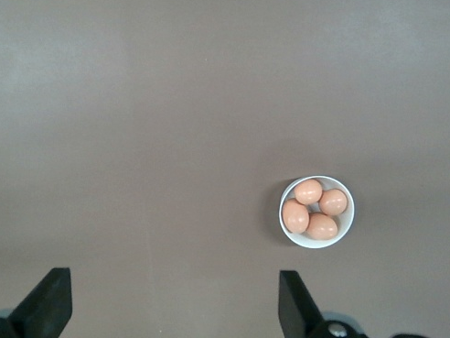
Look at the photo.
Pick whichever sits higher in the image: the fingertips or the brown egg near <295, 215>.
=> the brown egg near <295, 215>
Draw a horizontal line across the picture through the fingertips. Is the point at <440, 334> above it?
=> no
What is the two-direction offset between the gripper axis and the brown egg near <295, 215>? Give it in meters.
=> right by 0.16 meters / down by 0.09 meters
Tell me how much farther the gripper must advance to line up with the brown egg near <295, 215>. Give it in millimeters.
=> 378 millimeters
